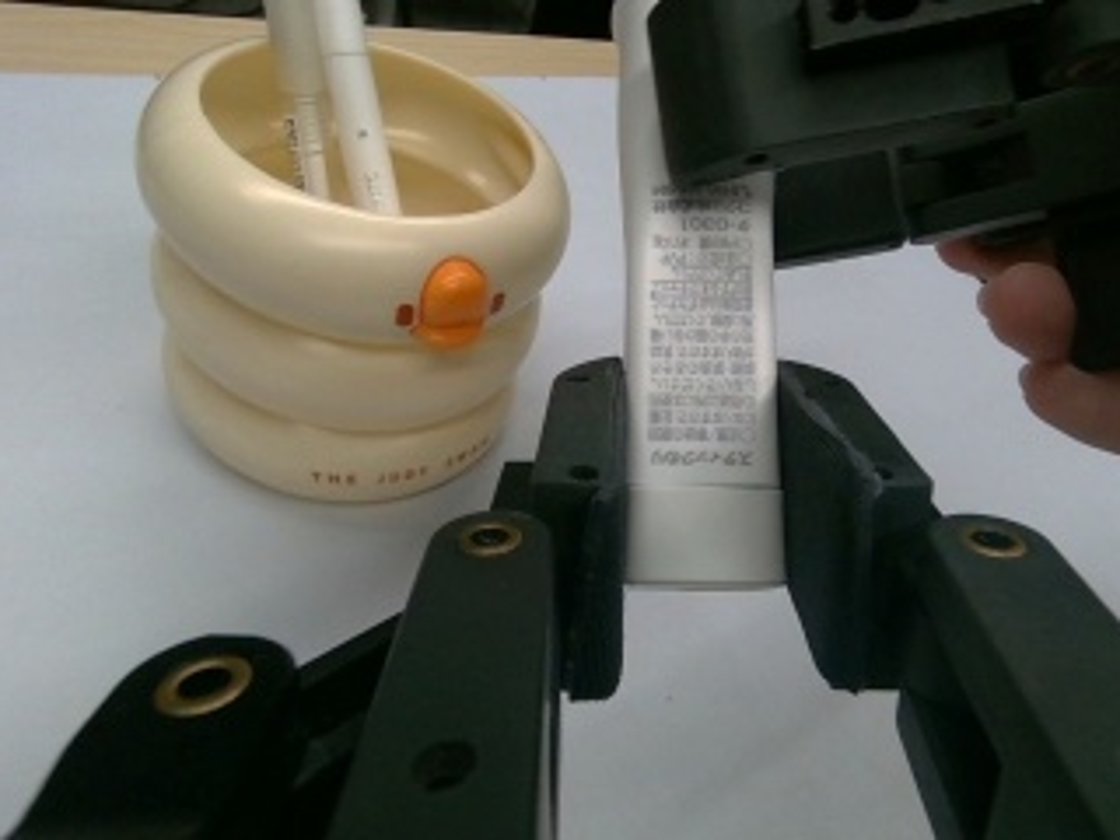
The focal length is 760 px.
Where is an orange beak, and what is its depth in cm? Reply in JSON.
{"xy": [453, 299], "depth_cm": 16.7}
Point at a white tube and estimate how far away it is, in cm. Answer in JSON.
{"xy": [698, 376], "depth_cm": 9.4}
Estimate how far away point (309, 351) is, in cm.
17.5
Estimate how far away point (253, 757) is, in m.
0.052
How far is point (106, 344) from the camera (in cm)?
23.1
